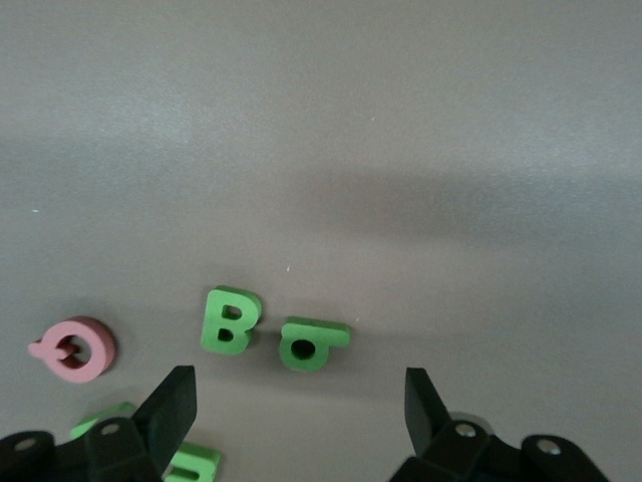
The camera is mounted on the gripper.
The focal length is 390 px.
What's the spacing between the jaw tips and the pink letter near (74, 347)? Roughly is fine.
0.12 metres.

